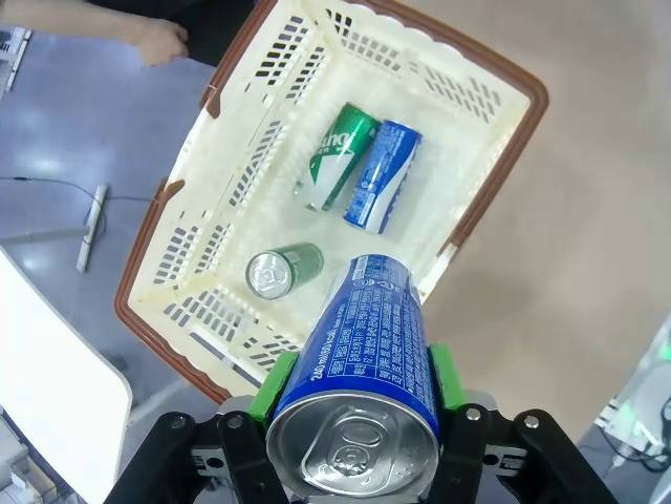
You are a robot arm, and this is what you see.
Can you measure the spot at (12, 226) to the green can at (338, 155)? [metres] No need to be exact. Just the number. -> 2.62
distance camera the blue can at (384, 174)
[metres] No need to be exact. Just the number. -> 0.42
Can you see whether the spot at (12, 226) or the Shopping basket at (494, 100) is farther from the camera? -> spot at (12, 226)
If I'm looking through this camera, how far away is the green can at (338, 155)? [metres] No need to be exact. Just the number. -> 0.43
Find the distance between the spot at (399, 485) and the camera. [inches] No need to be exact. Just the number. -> 4
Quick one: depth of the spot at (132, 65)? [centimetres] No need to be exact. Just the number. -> 152
